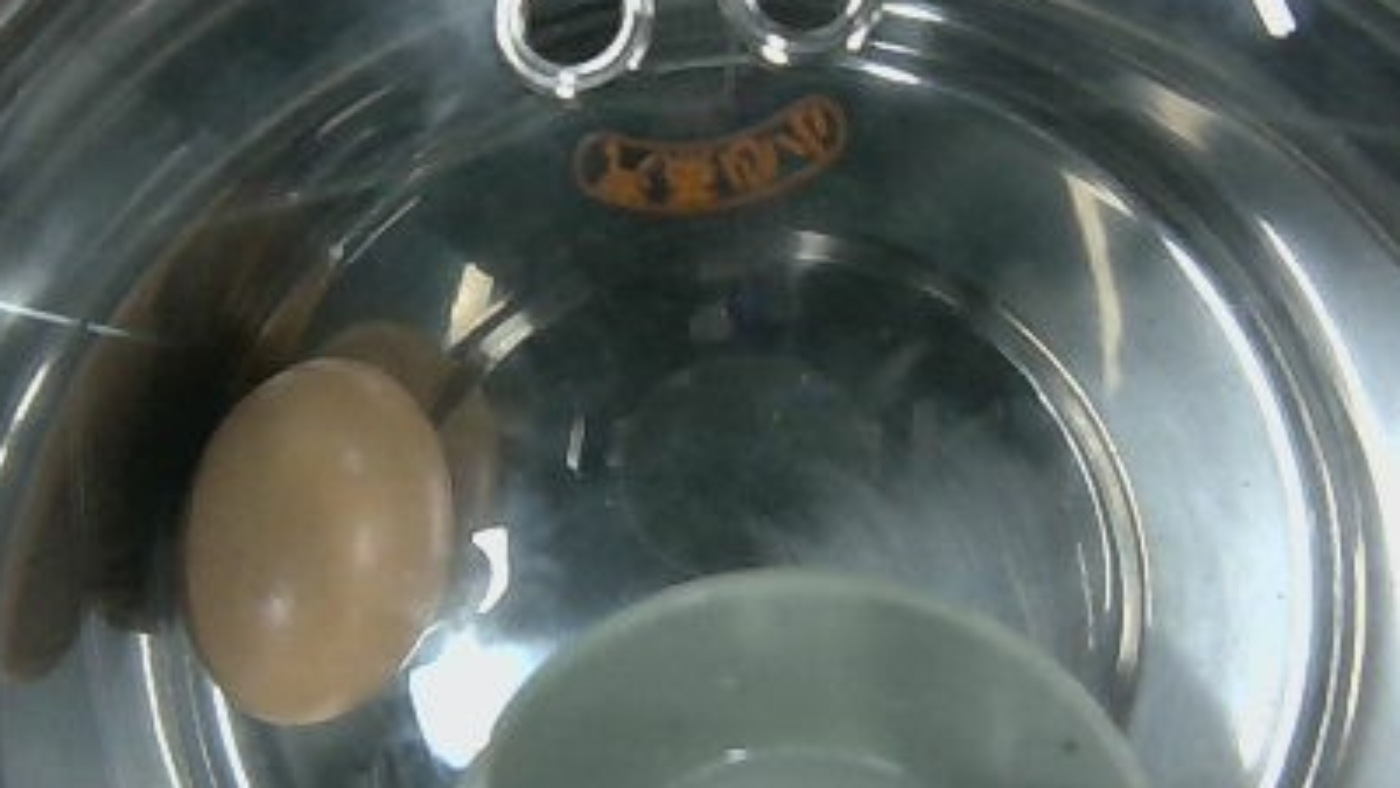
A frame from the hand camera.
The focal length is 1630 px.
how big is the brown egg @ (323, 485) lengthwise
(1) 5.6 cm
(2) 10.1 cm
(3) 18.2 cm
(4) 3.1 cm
1
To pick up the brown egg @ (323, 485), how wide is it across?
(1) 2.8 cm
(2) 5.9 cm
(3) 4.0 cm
3
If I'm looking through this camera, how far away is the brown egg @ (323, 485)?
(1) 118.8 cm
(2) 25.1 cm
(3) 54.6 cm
2
